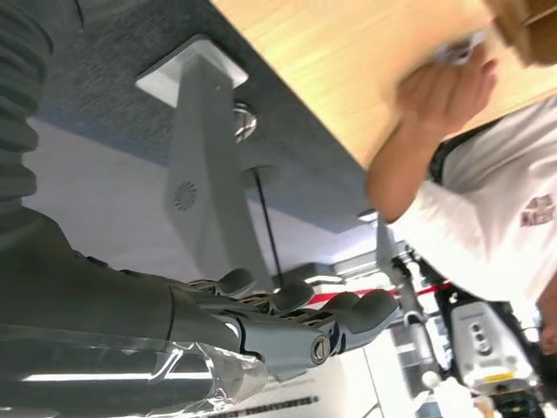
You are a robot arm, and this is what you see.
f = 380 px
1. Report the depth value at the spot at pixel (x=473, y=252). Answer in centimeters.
76.9 cm, roughly.
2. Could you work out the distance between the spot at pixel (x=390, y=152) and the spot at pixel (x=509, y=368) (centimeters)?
The distance is about 159.0 cm.
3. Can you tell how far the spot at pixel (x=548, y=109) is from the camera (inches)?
31.9 in.
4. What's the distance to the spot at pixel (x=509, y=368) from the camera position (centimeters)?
Depth: 166.0 cm.
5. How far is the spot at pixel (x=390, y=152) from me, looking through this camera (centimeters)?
Maybe 60.6 cm.
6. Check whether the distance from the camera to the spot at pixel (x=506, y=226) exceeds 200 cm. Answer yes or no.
No.
